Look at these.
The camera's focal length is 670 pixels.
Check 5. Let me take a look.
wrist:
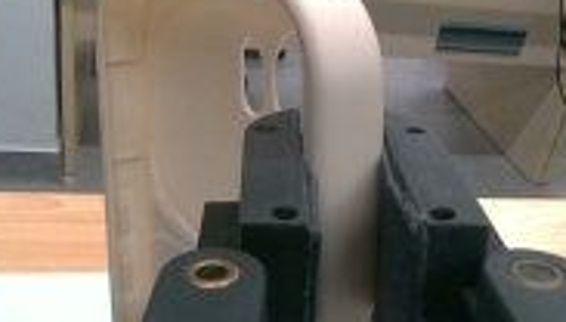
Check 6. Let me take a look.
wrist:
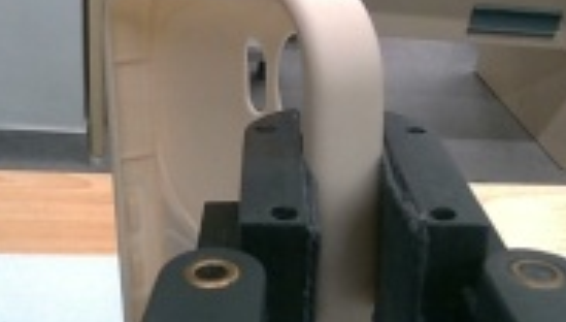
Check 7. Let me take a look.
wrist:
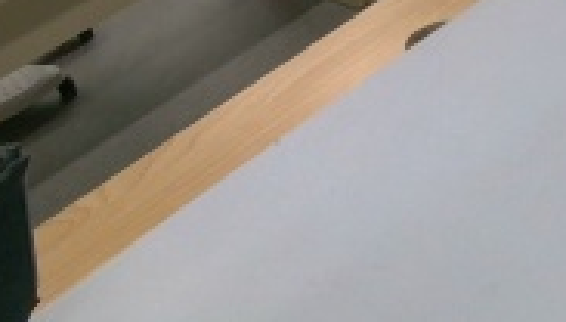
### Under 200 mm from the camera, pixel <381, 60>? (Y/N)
N.

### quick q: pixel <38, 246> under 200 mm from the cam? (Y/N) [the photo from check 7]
N.

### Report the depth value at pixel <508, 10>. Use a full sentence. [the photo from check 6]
In camera coordinates, pixel <508, 10> has a depth of 1470 mm.

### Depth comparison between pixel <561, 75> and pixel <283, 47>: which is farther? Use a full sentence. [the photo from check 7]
Of the two, pixel <561, 75> and pixel <283, 47>, the farther is pixel <283, 47>.

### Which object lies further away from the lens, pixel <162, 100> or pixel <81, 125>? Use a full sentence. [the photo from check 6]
Seen from the camera, of pixel <162, 100> and pixel <81, 125> the further one is pixel <81, 125>.

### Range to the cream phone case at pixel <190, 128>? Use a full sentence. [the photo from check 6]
The z-distance from the camera to the cream phone case at pixel <190, 128> is 142 mm.

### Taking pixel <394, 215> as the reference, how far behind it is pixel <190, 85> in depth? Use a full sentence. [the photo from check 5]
Along the optical axis, pixel <190, 85> is offset behind pixel <394, 215> by 67 mm.

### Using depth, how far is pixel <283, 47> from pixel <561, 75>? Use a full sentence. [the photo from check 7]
The estimated distance from pixel <561, 75> to pixel <283, 47> is 1400 mm.

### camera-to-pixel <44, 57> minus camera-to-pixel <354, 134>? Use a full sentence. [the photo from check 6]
Relative to the camera, pixel <44, 57> is deeper than pixel <354, 134> by 1242 mm.

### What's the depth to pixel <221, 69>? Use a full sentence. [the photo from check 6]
The z-distance from the camera to pixel <221, 69> is 131 mm.

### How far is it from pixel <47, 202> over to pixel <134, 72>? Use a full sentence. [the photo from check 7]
The distance from pixel <47, 202> to pixel <134, 72> is 500 mm.

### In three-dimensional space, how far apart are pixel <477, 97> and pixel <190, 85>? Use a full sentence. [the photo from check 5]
The real-world distance between pixel <477, 97> and pixel <190, 85> is approximately 1973 mm.

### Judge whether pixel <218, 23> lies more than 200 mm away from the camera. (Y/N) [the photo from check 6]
N.

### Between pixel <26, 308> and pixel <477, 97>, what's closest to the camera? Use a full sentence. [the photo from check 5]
Of pixel <26, 308> and pixel <477, 97>, the one in front from the camera's view is pixel <26, 308>.

